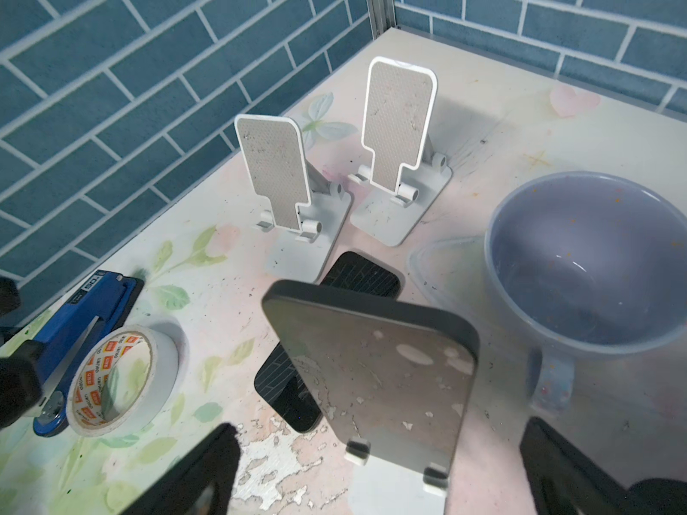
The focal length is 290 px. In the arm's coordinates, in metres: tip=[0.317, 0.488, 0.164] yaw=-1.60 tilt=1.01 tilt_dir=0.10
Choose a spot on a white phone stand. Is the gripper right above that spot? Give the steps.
White phone stand: pixel (401, 490)
Where the gripper would land: (393, 439)
Gap right in the picture ≈ -0.009 m, after correcting for the viewing angle (in raw pixels, the point is right of the landing spot)
Gap up in the picture ≈ -0.027 m
Picture right, in the arm's axes = (cos(yaw), sin(yaw)) = (cos(-1.60), sin(-1.60)) = (-0.029, -1.000)
Picture up, in the arm's axes = (-sin(yaw), cos(yaw)) = (1.000, -0.029)
Move = gap right × picture right + gap up × picture up = -0.009 × (-0.029, -1.000) + (-0.027) × (1.000, -0.029) = (-0.027, 0.010) m
New position = tip + move = (0.317, 0.488) + (-0.027, 0.010) = (0.290, 0.498) m
Length of the move = √((-0.027)² + 0.010²) = 0.029 m
Lined up (within 0.02 m)? 0.029 ≥ 0.02, so no
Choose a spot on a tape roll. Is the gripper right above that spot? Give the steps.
Tape roll: pixel (120, 379)
Where the gripper would land: (393, 439)
Gap right in the picture ≈ -0.293 m
Gap up in the picture ≈ 0.057 m
Picture right, in the arm's axes = (cos(yaw), sin(yaw)) = (cos(-1.60), sin(-1.60)) = (-0.029, -1.000)
Picture up, in the arm's axes = (-sin(yaw), cos(yaw)) = (1.000, -0.029)
Move = gap right × picture right + gap up × picture up = -0.293 × (-0.029, -1.000) + 0.057 × (1.000, -0.029) = (0.065, 0.291) m
New position = tip + move = (0.317, 0.488) + (0.065, 0.291) = (0.382, 0.779) m
Length of the move = √(0.065² + 0.291²) = 0.298 m
Lined up (within 0.02 m)? 0.298 ≥ 0.02, so no
